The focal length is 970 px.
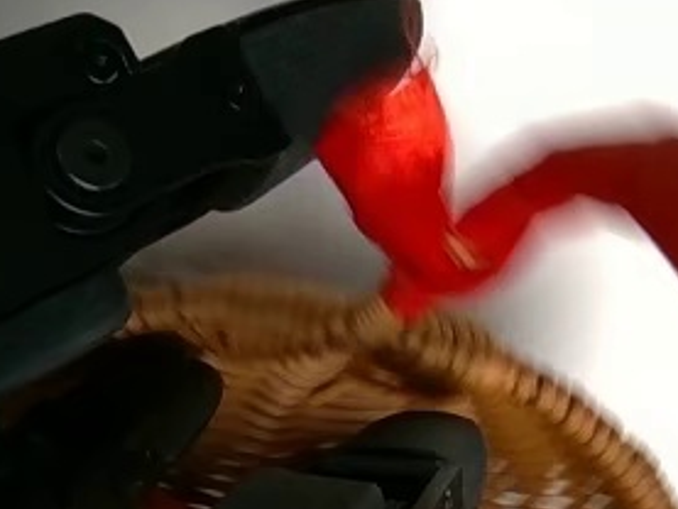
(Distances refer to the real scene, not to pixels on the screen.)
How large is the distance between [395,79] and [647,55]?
4.95 inches

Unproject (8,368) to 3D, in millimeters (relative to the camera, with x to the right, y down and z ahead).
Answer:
(-28, 10, 81)

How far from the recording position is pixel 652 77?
22.4cm

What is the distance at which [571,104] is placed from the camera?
0.727ft

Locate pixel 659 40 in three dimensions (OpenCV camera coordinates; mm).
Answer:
(69, -45, 219)

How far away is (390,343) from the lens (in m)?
0.16

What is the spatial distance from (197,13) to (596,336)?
157mm

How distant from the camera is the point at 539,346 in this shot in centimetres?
27.5

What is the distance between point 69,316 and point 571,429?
0.373 feet

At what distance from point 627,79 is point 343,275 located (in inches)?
3.03

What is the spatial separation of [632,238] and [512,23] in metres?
0.08

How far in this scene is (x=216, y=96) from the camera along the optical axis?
0.09m

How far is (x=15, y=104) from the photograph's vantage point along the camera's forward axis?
3.33 inches

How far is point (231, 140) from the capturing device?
94 millimetres

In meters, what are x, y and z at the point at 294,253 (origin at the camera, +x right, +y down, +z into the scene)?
(-0.010, 0.000, 0.225)

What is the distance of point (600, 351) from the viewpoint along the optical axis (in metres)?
0.29

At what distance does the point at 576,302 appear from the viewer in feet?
0.88
